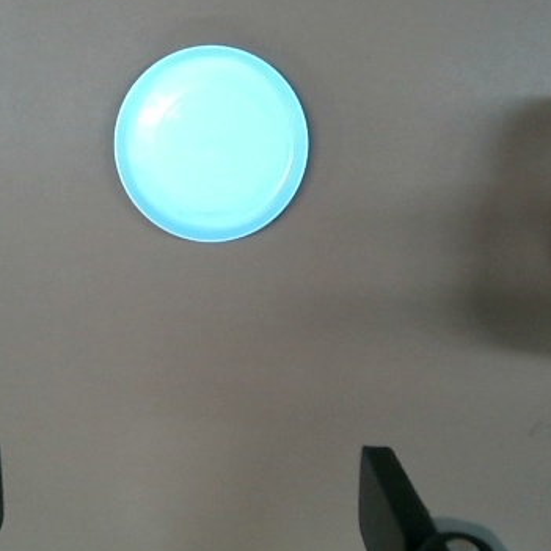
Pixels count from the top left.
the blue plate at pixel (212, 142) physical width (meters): 0.187
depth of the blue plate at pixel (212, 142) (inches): 23.3
